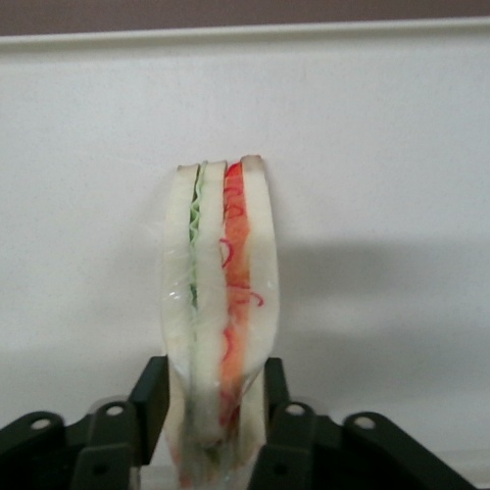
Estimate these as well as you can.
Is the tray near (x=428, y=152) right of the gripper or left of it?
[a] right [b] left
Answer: a
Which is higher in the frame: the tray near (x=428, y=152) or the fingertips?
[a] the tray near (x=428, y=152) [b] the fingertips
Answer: a
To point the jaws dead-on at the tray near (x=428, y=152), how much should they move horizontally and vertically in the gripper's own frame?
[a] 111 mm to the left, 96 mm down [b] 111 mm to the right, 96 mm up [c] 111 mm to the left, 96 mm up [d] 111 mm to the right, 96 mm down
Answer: b
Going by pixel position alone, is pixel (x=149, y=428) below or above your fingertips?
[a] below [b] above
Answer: a
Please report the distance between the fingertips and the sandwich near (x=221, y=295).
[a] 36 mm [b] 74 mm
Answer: a
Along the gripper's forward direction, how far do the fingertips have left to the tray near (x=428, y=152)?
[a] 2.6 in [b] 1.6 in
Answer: a
